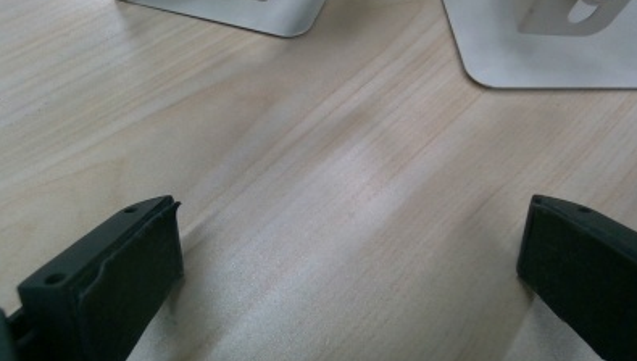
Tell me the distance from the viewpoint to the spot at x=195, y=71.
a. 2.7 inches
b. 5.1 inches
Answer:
b. 5.1 inches
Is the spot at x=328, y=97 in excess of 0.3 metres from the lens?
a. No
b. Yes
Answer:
a. No
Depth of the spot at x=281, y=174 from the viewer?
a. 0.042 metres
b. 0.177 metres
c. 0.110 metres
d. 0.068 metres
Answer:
c. 0.110 metres
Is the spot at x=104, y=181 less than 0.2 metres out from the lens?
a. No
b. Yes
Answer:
b. Yes
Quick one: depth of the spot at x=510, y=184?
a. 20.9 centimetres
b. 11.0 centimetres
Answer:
b. 11.0 centimetres
